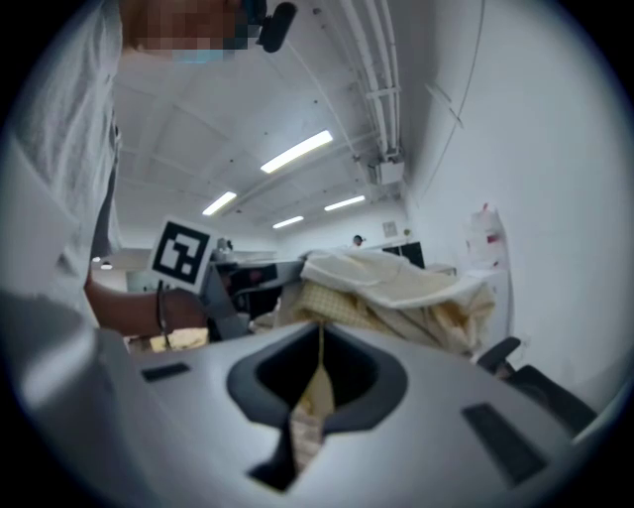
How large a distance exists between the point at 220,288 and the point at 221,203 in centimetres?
364.6

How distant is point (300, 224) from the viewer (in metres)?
6.444

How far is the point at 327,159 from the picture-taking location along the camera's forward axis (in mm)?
3060

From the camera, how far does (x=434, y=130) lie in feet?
4.135

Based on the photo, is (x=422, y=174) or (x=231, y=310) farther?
(x=422, y=174)

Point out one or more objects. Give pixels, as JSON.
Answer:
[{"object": "garment", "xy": [396, 292]}]

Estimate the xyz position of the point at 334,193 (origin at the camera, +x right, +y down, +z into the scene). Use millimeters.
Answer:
(447, -1848, 4852)

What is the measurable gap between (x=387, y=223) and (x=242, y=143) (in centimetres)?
495.6

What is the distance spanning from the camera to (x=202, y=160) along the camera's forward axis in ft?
8.068

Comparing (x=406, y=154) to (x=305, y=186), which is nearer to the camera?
(x=406, y=154)

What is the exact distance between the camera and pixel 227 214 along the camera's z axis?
453.0 cm

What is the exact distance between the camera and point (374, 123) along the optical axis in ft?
6.479

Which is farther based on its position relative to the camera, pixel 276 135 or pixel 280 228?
pixel 280 228

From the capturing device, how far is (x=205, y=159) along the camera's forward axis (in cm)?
246.9

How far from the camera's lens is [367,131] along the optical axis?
8.173ft

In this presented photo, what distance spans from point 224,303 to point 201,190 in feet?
16.203

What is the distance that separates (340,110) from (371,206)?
373.7 cm

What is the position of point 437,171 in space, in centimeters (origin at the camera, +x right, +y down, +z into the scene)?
(163.0, -108.8, 164.1)
